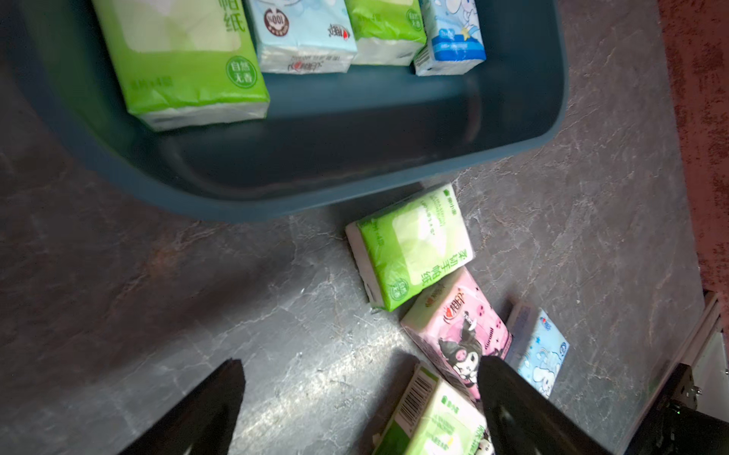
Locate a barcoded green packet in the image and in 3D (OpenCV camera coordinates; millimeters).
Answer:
[428,414], at (40, 105, 152)

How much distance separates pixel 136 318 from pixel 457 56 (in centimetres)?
22.8

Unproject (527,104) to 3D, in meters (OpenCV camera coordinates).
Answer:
(0.114, -0.078, 0.176)

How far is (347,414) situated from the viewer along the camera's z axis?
6.26 inches

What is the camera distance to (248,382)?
0.136 meters

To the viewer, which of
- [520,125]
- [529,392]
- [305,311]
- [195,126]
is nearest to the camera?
[529,392]

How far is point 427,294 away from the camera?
176 millimetres

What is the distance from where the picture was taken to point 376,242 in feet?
0.466

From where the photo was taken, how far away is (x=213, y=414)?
0.254 feet

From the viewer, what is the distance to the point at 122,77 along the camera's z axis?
94mm

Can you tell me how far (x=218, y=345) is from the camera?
0.428 feet

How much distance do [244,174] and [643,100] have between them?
552 mm

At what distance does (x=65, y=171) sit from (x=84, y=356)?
7.4 centimetres

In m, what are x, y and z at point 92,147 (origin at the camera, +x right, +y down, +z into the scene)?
(-0.067, -0.018, 0.063)

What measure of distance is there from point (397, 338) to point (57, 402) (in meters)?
0.166

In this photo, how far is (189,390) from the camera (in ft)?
0.408

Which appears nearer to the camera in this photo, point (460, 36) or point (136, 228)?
point (136, 228)

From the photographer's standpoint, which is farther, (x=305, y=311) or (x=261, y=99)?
(x=305, y=311)
